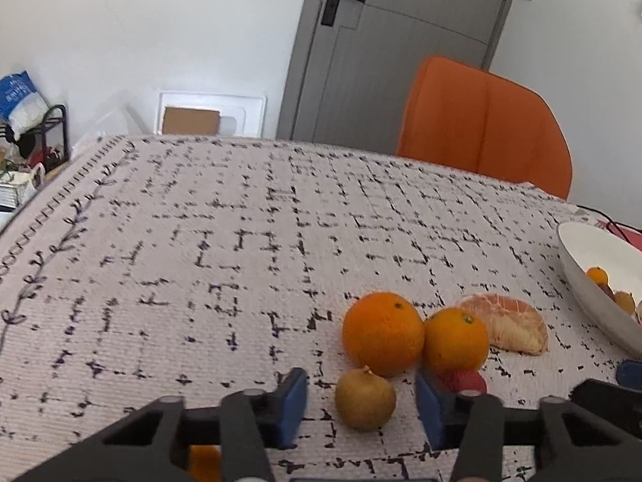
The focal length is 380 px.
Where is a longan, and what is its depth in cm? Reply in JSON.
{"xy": [366, 399], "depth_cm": 15.4}
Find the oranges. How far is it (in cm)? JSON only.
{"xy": [384, 334], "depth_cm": 17.5}
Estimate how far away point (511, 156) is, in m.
0.81
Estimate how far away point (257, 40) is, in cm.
127.3
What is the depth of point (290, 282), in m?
0.22
